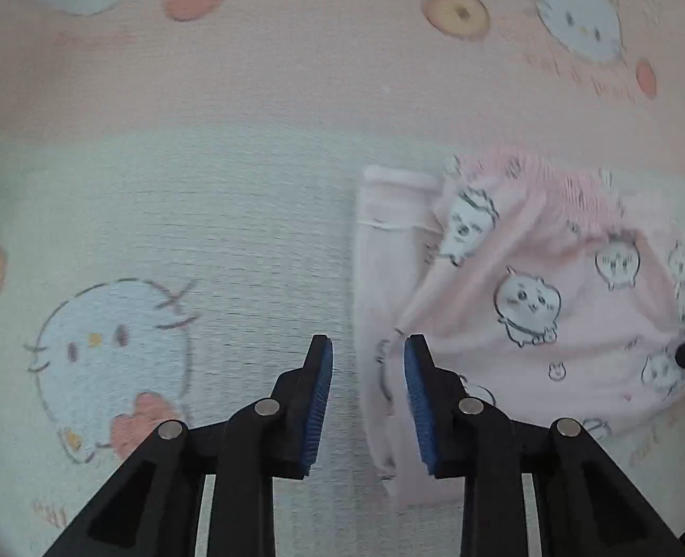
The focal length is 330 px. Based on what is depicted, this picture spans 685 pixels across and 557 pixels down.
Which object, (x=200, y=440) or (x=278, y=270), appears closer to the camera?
(x=200, y=440)

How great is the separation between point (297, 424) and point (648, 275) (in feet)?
0.847

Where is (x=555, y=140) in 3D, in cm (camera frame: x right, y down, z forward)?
(19.2, -12.4, 23.0)

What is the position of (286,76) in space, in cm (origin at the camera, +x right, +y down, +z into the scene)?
(-4.9, -16.2, 22.6)

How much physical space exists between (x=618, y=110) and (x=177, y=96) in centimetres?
50.3

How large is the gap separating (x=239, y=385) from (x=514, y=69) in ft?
1.205

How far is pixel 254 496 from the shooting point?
2.18 inches

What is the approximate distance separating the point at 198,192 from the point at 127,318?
88 mm

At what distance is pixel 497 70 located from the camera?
0.249 metres

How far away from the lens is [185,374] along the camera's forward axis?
15.0cm

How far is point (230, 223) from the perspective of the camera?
180 millimetres

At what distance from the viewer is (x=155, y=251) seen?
0.171 metres

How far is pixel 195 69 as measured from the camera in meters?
0.220

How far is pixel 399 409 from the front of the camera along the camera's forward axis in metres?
0.139

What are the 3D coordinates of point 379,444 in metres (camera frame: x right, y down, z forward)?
(0.016, 0.078, 0.139)

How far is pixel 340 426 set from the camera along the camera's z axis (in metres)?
0.148

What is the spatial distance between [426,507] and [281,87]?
11.63 inches

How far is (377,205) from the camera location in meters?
0.180

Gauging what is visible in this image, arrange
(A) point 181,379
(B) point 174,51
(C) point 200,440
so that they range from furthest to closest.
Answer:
(B) point 174,51, (A) point 181,379, (C) point 200,440

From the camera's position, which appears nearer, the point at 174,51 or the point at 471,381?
the point at 471,381

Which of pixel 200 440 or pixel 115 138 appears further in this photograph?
pixel 115 138

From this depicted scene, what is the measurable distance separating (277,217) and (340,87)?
12.8 centimetres

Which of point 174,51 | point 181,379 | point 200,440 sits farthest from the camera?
point 174,51
